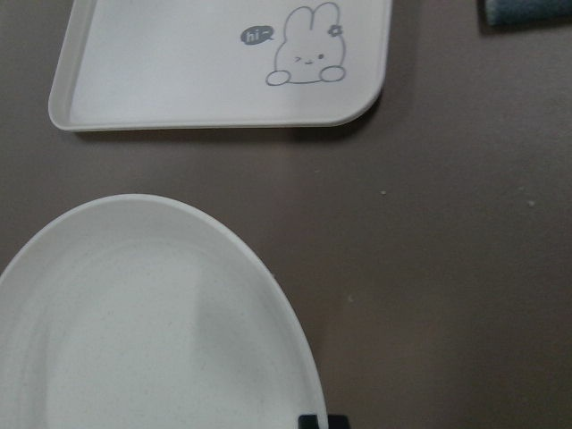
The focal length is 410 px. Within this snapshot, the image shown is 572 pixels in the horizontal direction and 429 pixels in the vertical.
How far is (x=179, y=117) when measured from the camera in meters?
0.330

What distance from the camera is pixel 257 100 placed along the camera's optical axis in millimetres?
304

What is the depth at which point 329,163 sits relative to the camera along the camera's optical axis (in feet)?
0.899

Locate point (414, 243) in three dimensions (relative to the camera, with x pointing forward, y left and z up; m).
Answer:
(0.243, -0.075, -0.018)

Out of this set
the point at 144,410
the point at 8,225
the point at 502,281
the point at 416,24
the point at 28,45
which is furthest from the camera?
the point at 28,45

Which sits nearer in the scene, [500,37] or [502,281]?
[502,281]

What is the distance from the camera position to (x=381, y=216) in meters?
0.254

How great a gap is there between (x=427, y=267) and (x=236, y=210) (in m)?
0.134

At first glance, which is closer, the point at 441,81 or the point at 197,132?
the point at 441,81

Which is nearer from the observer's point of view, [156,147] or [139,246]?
[139,246]

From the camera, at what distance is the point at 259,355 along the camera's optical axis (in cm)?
20.8

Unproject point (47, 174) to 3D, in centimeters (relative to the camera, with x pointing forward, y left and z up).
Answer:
(37.9, 22.0, 3.5)

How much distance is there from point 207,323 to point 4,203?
0.985 ft

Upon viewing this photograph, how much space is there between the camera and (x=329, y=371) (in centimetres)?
24.5

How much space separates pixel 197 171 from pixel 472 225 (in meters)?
0.195

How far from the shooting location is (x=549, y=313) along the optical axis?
211mm

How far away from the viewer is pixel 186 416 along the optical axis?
19.2 cm

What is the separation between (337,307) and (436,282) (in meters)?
0.060

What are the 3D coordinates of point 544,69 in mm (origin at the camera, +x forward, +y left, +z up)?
(235, -147, 82)

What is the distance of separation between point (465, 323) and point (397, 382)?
0.050m

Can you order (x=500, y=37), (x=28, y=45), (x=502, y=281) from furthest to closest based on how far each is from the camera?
1. (x=28, y=45)
2. (x=500, y=37)
3. (x=502, y=281)

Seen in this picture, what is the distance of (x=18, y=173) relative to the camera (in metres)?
0.396

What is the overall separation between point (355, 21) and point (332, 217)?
0.455ft
